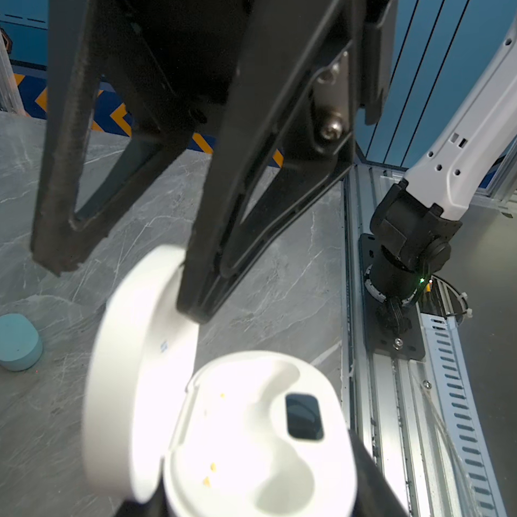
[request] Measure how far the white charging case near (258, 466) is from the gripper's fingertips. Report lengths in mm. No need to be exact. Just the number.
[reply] 24
